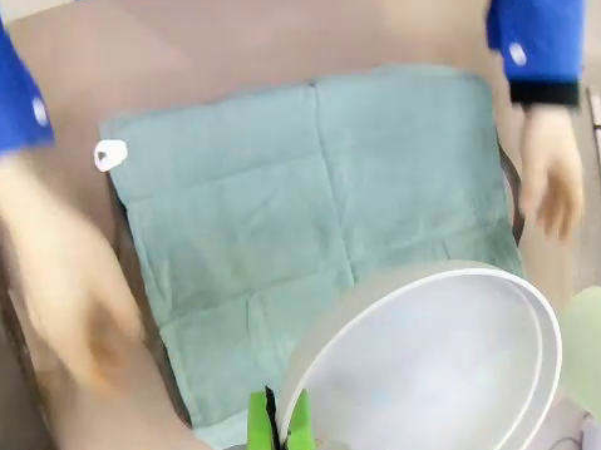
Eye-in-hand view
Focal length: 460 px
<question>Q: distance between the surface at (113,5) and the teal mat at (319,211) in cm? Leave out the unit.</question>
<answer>29.0</answer>
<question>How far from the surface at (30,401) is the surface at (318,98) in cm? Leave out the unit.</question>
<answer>40.6</answer>
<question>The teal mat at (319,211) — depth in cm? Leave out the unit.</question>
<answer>43.4</answer>
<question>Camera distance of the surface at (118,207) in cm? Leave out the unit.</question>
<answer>39.5</answer>
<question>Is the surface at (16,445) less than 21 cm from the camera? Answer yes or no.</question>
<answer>No</answer>
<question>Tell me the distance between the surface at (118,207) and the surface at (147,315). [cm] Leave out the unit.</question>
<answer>10.3</answer>
